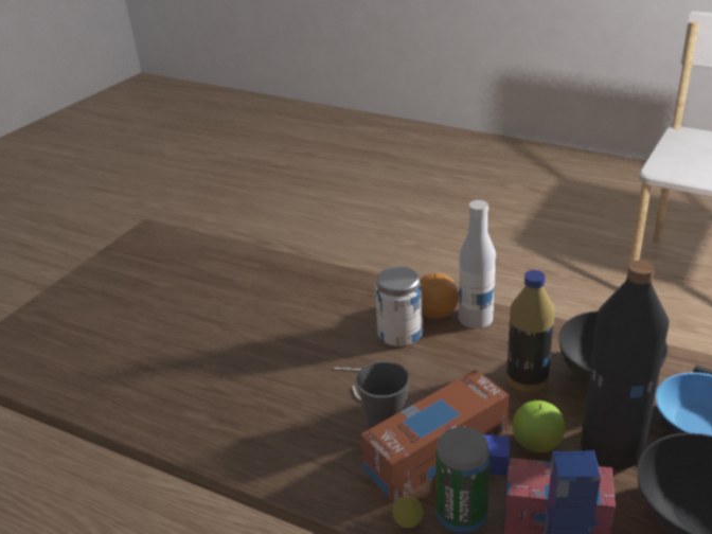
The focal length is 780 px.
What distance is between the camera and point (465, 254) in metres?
1.297

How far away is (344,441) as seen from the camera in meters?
1.163

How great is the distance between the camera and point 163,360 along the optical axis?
134.9cm

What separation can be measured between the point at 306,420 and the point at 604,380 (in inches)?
17.81

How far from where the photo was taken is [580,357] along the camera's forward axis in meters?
1.270

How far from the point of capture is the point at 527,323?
3.778ft

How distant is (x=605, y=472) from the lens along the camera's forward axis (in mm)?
986

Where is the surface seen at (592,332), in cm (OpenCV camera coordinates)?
(39.3, 10.8, 128.8)

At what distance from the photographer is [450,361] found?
51.05 inches

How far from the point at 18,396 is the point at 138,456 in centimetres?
26.3

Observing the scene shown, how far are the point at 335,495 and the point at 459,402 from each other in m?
0.217

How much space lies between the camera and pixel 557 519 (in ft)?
2.915

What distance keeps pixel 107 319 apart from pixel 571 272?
1.806 m

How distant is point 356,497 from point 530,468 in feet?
0.797

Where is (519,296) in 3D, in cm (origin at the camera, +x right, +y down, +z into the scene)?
(24.5, 4.4, 116.1)

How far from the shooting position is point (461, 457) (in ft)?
3.109

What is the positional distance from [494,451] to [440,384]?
0.197 meters

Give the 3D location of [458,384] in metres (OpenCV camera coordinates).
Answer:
(0.150, 0.172, 1.141)
